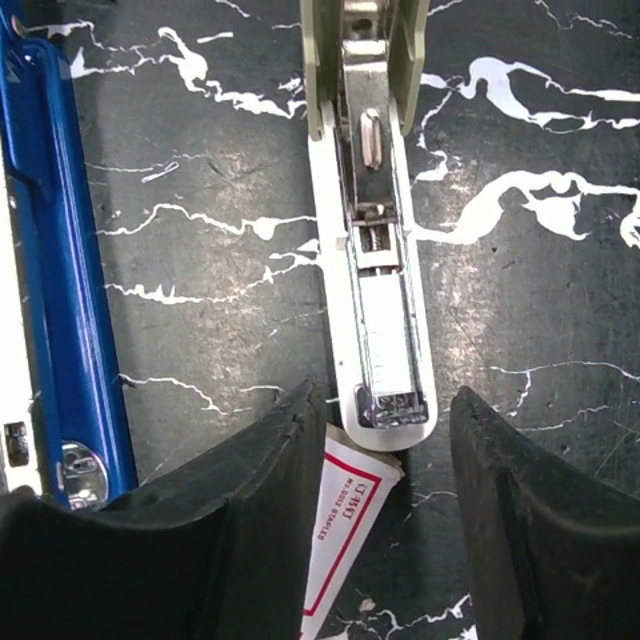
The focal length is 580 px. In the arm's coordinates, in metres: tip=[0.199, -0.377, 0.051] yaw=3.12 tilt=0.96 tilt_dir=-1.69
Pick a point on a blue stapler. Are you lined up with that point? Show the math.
Blue stapler: at (46, 430)
Where the gripper would land if it went straight down: (380, 392)
Offset right in the image ≈ -0.087 m
Offset up in the image ≈ -0.010 m
Image right, in the arm's axes = (cos(yaw), sin(yaw)) = (cos(3.12), sin(3.12)) = (-1.000, 0.022)
Image up, in the arm's axes = (-sin(yaw), cos(yaw)) = (-0.022, -1.000)
Move = offset right × image right + offset up × image up = -0.087 × (-1.000, 0.022) + (-0.010) × (-0.022, -1.000) = (0.087, 0.008) m
Target = tip + move = (0.199, -0.377) + (0.087, 0.008) = (0.286, -0.369) m
Length of the move = √(0.087² + 0.008²) = 0.087 m
Lined up (within 0.02 m)? 0.087 ≥ 0.02, so no
